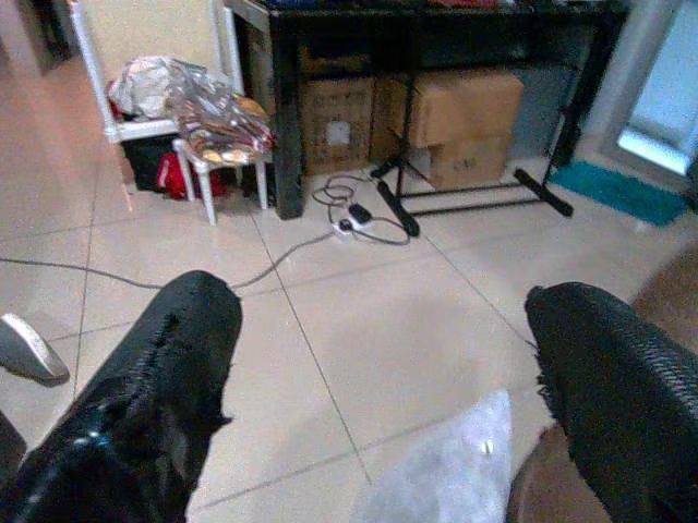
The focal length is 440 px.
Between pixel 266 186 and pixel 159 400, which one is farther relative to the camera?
pixel 266 186

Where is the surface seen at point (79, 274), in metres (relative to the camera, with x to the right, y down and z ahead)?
(-0.830, 0.055, 1.335)

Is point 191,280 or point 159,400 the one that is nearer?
point 159,400

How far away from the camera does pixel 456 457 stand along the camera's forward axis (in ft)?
1.84

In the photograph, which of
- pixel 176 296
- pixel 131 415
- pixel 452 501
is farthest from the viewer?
pixel 452 501

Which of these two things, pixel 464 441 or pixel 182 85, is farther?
pixel 182 85

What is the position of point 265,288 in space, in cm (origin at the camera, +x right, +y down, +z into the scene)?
(-25.6, 9.6, 131.1)

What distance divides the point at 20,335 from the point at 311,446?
715mm

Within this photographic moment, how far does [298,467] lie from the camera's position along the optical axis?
35.65 inches

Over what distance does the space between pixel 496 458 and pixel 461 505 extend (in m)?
0.08

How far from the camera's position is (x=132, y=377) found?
0.204 ft

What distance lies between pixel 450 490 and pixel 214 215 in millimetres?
1256

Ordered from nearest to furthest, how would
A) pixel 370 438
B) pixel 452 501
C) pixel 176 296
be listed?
pixel 176 296
pixel 452 501
pixel 370 438

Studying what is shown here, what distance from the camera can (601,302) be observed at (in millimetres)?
82

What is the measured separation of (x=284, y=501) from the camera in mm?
857

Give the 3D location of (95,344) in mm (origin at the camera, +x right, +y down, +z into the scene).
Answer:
(-656, 228, 1122)

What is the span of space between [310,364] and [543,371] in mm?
1048

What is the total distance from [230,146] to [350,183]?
558 mm

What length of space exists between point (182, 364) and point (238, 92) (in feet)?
5.67

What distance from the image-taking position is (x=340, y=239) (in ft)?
4.97

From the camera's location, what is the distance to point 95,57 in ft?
4.89

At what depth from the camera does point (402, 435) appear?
38.00 inches

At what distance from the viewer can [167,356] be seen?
0.07 metres
